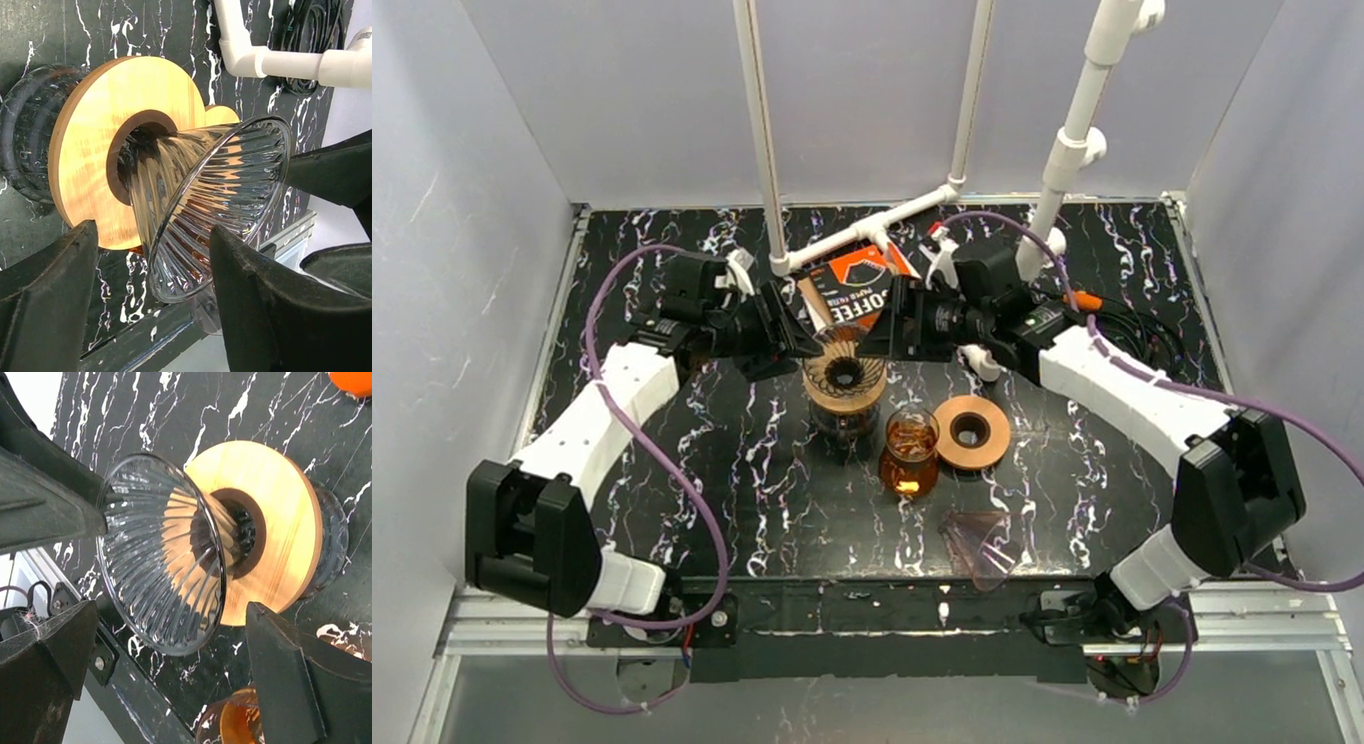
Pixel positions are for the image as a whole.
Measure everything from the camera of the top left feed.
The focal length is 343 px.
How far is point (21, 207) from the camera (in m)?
0.279
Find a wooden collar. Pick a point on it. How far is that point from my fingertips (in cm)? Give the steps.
Where the fingertips would meet: at (152, 226), depth ≈ 14.9 cm
Wooden collar: at (98, 144), depth ≈ 18.2 cm
Ahead = object depth - fingertip depth = 18.2 - 14.9 = 3.3 cm
Right of the fingertips ≈ -2.9 cm
Down from the fingertips ≈ -4.0 cm
Total distance = √(ahead² + right² + down²) = √(3.3² + (-2.9)² + (-4.0)²) = 5.9 cm
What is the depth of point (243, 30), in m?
0.376
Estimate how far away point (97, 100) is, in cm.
17.3
